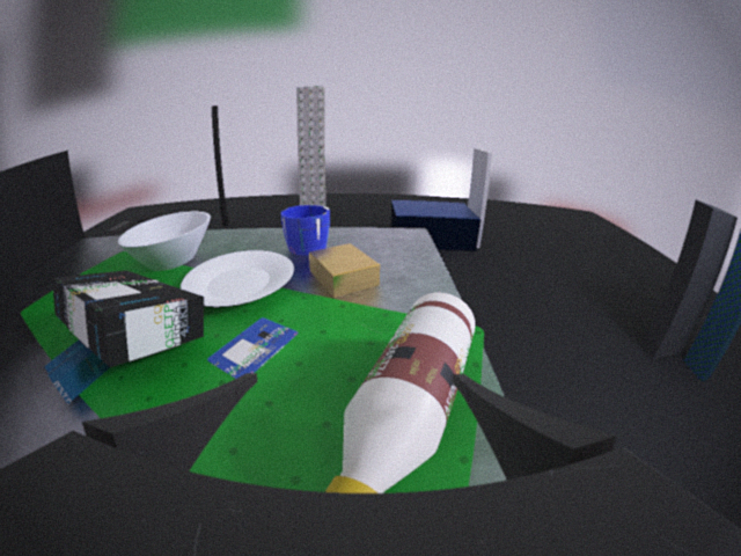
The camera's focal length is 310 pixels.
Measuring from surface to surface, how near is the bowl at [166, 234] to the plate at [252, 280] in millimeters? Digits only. 46
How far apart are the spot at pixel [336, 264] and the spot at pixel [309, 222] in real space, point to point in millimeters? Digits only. 110
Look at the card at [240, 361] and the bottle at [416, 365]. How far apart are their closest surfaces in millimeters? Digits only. 109
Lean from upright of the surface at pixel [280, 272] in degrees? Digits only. 71
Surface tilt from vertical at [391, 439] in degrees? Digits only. 58
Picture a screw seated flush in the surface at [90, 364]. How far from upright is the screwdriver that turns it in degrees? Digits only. 89
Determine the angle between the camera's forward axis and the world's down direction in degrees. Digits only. 62
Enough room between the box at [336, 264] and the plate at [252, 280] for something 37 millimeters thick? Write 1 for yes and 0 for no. 0
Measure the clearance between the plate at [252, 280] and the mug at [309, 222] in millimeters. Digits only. 39
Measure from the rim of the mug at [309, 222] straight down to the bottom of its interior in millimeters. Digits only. 63
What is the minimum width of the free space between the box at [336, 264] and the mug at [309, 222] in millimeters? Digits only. 51
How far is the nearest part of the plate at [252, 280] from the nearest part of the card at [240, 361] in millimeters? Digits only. 23
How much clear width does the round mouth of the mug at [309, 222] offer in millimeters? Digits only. 73
